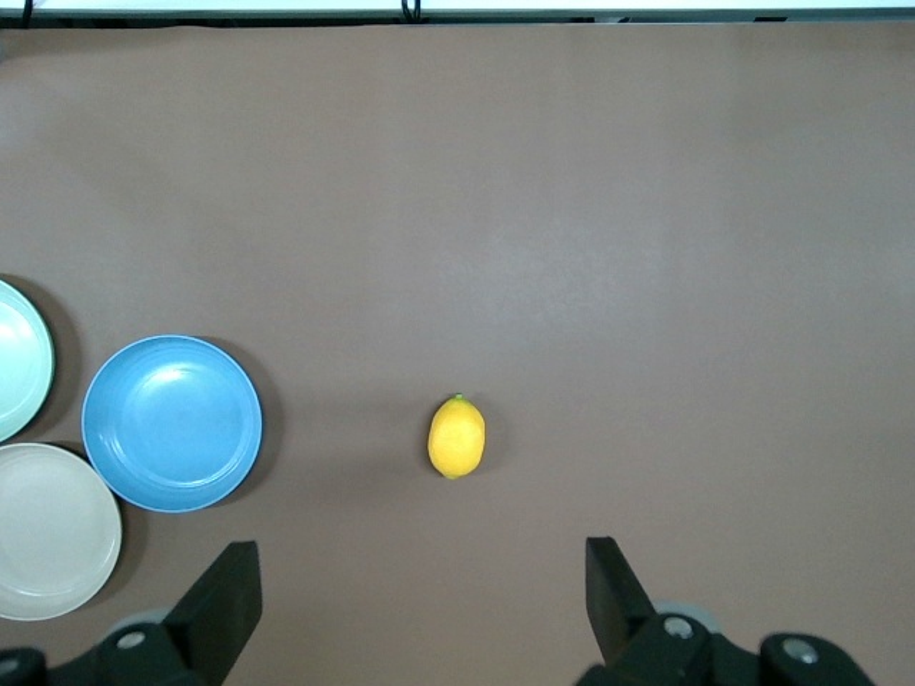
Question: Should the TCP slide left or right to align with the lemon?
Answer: Right.

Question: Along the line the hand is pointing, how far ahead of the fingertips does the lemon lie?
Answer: 40.9 cm.

